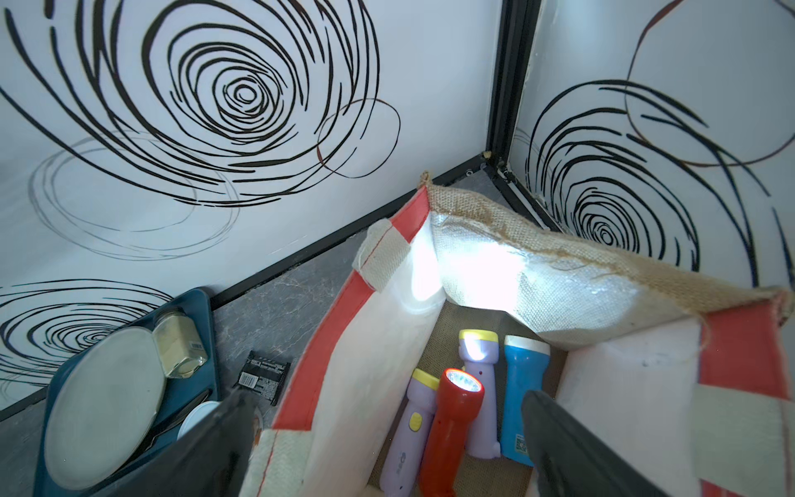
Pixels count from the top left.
### If you subtract the horizontal image position of the small black packet seen at x=263, y=373 from that of the red flashlight seen at x=459, y=394, measured from the left edge, is the result positive?
A) no
B) yes
B

### In the camera image, if the gripper moves a little to the right, is it moving away from or toward the red flashlight seen at x=459, y=394?
A) toward
B) away from
A

